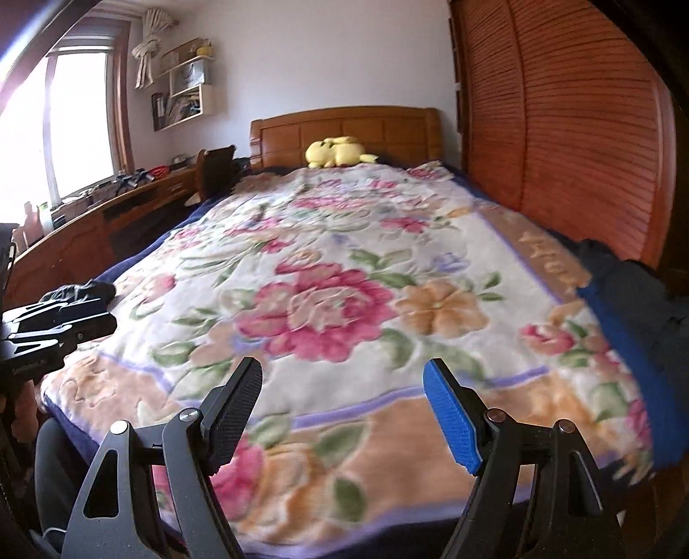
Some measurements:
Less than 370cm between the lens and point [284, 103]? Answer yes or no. yes
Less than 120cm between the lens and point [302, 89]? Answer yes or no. no
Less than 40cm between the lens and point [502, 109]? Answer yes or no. no
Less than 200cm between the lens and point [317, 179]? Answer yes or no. yes
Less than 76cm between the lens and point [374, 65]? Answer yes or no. no
